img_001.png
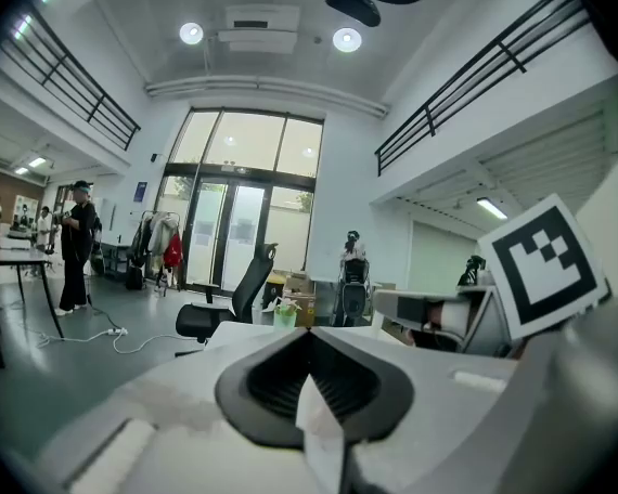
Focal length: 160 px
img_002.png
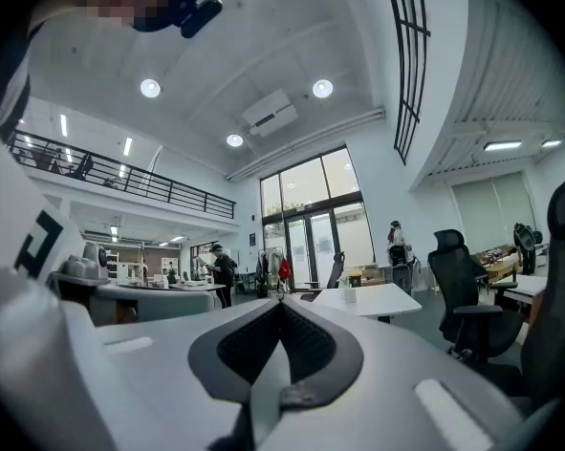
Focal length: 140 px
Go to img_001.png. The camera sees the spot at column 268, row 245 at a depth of 5 ft.
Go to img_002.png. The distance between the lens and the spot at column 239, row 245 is 18 ft.
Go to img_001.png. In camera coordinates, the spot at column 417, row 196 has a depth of 10 ft.
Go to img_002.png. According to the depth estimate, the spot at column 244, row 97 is 12 ft from the camera.
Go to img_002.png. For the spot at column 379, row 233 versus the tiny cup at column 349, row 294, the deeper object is the spot at column 379, row 233.
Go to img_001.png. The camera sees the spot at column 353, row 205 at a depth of 11 ft.
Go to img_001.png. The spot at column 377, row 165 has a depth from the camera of 11 ft.
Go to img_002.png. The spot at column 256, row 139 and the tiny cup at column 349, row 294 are 19 ft apart.
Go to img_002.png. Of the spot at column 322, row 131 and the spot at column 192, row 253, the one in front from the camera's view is the spot at column 322, row 131.
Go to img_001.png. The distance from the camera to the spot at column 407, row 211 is 11 ft.
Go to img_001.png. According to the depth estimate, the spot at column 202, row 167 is 10 ft from the camera.
